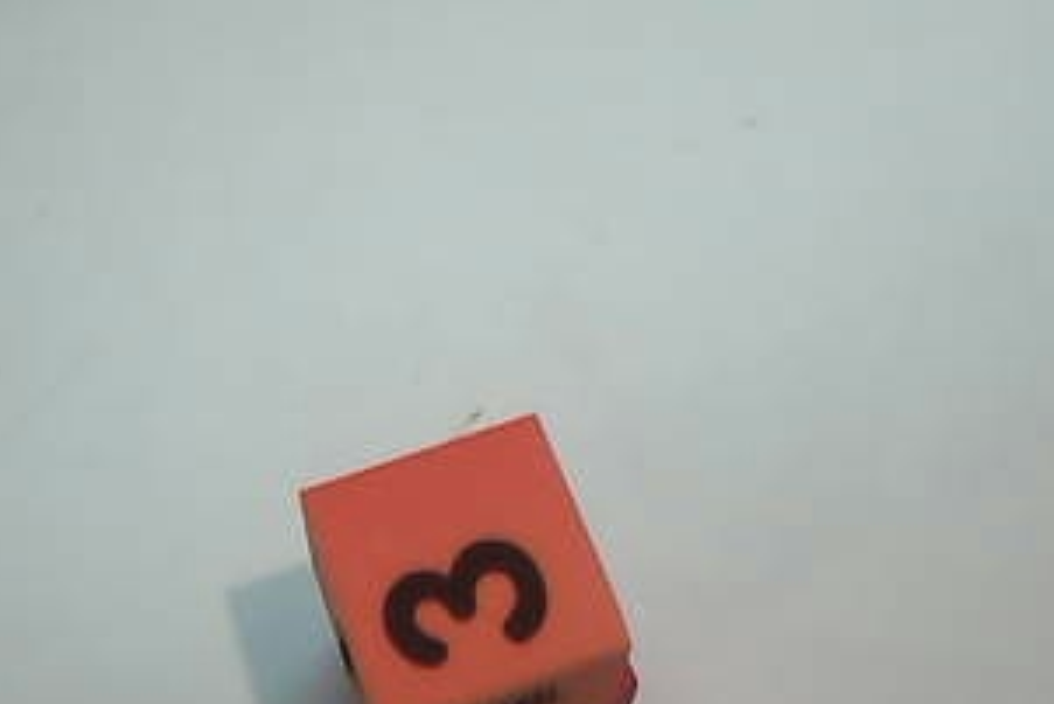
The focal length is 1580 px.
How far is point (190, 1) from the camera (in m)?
0.500
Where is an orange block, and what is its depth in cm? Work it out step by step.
Position in the image: (460, 576)
Edge pixels: (347, 658), (602, 573)
Size in pixels = √((602 − 347)² + (658 − 573)²) = 269 px
Physical size ≈ 5.1 cm
Depth = focal length × physical size / size in pixels = 1580 × 5.1 / 269 = 30.0 cm
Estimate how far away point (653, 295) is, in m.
0.444
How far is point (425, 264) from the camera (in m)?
0.451
